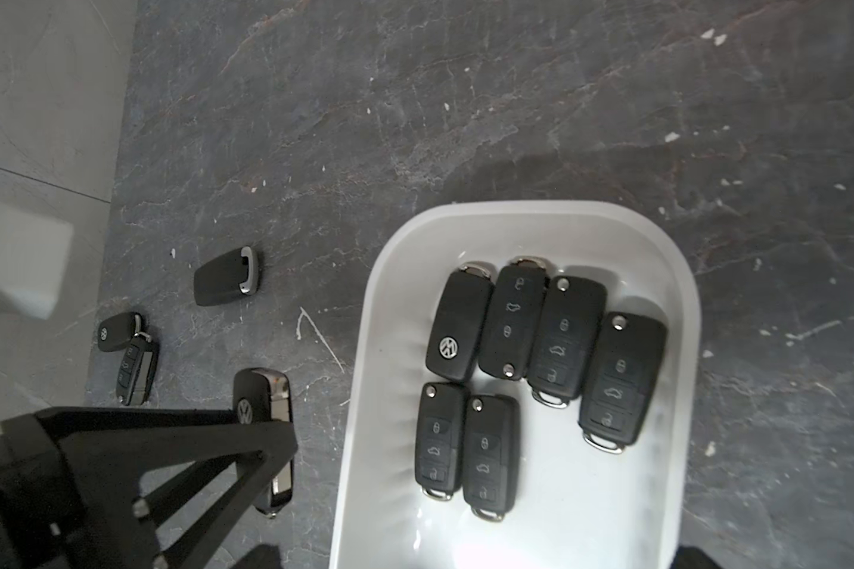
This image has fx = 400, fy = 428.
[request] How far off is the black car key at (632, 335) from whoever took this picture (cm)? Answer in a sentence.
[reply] The black car key at (632, 335) lies at roughly 20.4 centimetres from the camera.
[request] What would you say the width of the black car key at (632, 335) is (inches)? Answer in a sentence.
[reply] The physical width of the black car key at (632, 335) comes out to 1.3 inches.
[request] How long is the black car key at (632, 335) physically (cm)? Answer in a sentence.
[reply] The estimate for the length of the black car key at (632, 335) is 7.0 centimetres.
